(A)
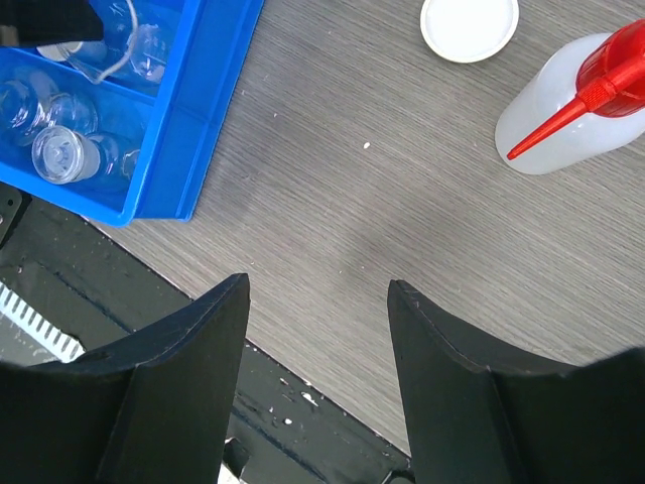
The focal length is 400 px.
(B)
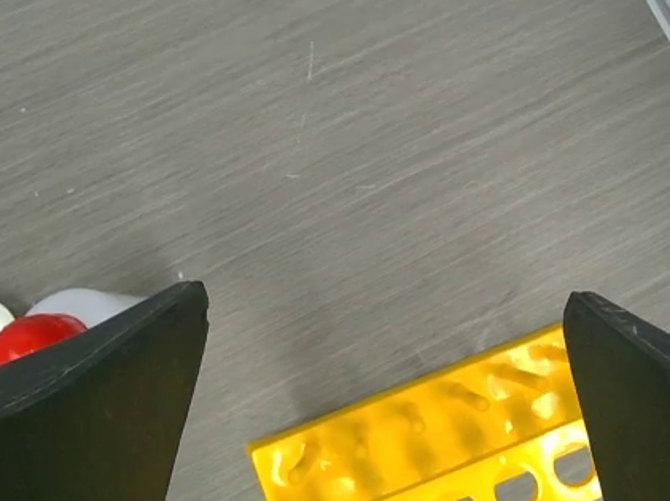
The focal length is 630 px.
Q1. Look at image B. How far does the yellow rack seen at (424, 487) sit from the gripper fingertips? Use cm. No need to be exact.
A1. about 18 centimetres

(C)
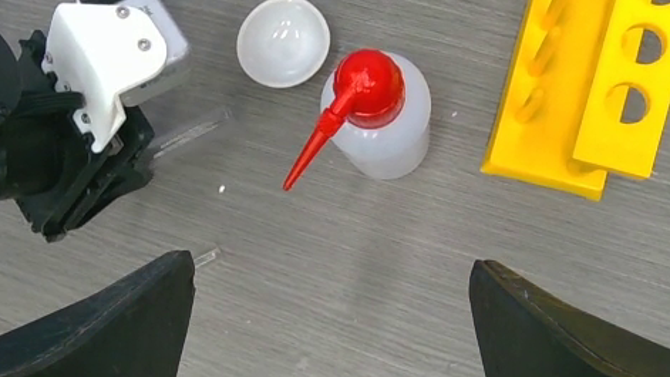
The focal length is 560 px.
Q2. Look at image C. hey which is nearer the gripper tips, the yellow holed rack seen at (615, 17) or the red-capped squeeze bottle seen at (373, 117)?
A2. the red-capped squeeze bottle

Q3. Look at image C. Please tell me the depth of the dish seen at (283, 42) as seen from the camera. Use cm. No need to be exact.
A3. about 39 centimetres

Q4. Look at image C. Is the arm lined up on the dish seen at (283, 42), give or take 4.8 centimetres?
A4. no

